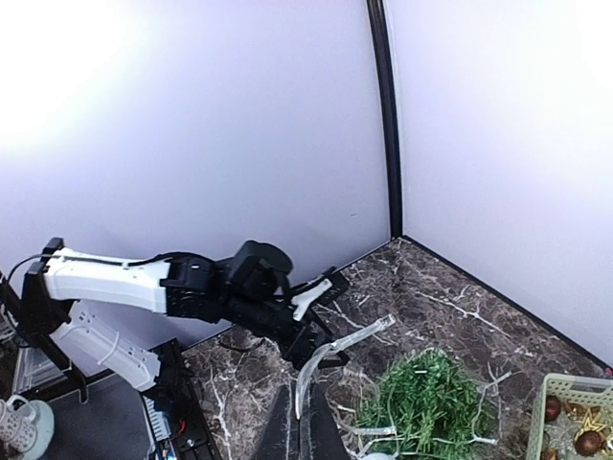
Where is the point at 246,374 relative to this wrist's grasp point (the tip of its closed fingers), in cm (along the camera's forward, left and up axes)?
(56.6, 11.1, -25.9)

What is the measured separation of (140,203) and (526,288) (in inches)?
34.53

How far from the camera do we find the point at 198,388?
642 millimetres

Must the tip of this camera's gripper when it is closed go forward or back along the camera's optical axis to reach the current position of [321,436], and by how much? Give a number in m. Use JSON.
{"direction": "back", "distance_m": 0.030}

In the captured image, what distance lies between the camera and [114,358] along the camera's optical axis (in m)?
0.46

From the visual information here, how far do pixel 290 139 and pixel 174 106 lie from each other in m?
0.27

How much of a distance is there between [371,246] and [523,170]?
540mm

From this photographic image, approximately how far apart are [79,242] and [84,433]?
0.44m

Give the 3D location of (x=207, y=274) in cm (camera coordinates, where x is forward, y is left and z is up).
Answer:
(42.2, 12.0, -5.8)

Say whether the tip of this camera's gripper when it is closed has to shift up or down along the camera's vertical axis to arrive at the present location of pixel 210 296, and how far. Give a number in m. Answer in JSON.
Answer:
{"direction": "down", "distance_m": 0.034}

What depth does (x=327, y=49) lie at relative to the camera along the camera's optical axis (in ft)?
2.20

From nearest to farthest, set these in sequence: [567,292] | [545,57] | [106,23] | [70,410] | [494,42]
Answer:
[545,57] < [106,23] < [494,42] < [567,292] < [70,410]

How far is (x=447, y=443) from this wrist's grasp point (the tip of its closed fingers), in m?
0.28

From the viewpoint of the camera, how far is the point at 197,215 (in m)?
0.69

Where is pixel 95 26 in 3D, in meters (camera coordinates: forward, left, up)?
(0.426, 0.359, 0.362)

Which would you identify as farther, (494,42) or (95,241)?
(95,241)

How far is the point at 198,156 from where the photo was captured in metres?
0.64

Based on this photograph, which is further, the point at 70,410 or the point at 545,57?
the point at 70,410

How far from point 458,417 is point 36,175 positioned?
2.464 ft

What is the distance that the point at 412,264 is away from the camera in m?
0.85

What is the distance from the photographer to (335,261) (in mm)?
949

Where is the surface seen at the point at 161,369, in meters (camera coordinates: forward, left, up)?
(0.525, 0.248, -0.252)

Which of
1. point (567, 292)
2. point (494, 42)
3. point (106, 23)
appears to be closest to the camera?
point (106, 23)

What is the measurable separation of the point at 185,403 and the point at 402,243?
719 millimetres

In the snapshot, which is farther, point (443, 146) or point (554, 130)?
point (443, 146)

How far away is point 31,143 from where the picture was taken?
448 millimetres

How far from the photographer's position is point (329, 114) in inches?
29.48
